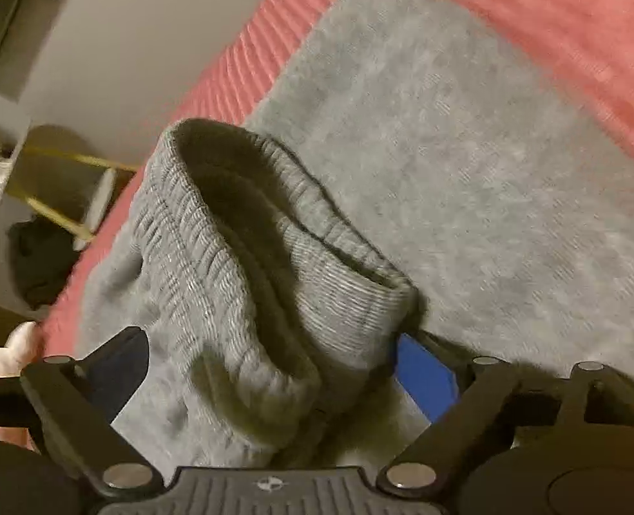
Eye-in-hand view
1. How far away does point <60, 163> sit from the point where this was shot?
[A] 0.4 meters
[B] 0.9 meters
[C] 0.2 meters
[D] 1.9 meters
[D]
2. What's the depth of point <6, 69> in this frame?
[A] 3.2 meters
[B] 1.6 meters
[B]
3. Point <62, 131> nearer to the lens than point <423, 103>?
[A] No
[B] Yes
[A]
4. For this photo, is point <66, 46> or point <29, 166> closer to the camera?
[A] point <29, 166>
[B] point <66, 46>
[B]
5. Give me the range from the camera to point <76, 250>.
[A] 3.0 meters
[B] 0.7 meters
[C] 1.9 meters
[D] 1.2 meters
[C]
